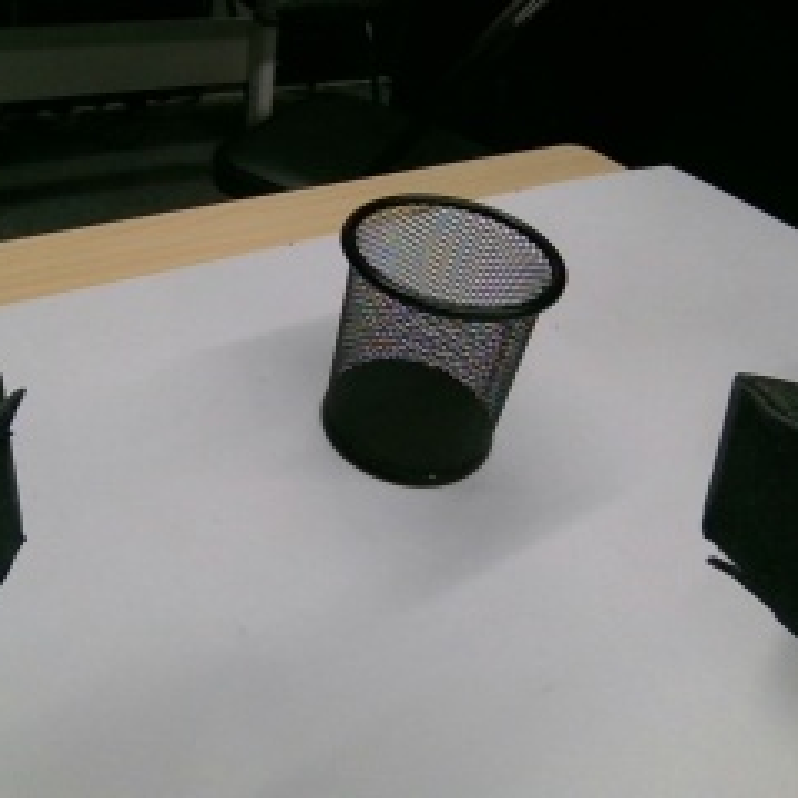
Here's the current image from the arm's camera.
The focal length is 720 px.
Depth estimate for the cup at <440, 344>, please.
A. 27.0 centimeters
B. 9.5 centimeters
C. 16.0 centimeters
A

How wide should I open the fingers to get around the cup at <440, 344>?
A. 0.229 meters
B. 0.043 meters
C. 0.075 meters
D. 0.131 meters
C

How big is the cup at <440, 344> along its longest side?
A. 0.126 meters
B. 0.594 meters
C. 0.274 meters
A

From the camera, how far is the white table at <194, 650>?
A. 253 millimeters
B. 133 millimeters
A

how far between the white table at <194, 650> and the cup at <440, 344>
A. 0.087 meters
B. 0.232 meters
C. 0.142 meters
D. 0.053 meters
C

